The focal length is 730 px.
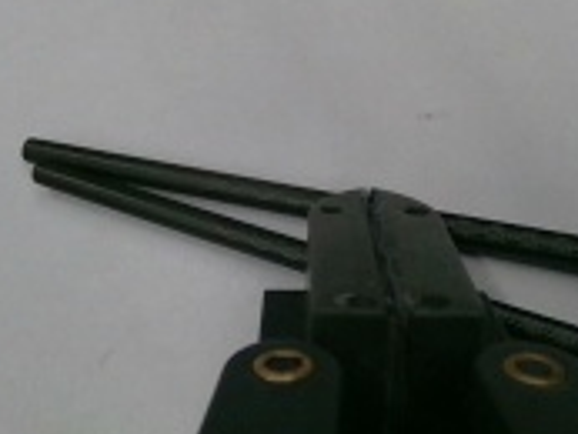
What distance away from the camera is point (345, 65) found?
130 mm

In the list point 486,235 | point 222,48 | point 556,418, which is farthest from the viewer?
point 222,48

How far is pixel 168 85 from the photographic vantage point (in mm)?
133

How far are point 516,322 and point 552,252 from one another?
0.050 ft

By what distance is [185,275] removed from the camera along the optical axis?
0.117 m

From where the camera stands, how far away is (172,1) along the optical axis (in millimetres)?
141

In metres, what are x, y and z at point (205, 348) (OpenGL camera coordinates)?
(-0.013, -0.020, -0.111)

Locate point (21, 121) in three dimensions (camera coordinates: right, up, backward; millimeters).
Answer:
(-49, 18, -134)

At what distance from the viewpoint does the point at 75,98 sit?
0.134 meters

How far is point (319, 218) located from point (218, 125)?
0.041 meters

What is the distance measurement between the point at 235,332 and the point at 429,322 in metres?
0.045

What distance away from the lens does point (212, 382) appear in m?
0.108

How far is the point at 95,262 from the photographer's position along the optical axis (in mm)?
120

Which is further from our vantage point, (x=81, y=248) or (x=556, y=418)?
(x=81, y=248)

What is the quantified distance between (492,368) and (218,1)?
97mm

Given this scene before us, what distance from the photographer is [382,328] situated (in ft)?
0.242

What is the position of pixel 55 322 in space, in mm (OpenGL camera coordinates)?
(-37, -17, -116)

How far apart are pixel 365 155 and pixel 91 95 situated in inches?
2.06

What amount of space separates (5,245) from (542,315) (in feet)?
0.286

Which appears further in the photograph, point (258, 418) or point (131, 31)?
point (131, 31)

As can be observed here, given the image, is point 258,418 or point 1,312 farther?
point 1,312

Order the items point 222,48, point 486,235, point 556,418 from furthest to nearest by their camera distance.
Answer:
point 222,48
point 486,235
point 556,418

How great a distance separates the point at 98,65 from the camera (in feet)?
0.449
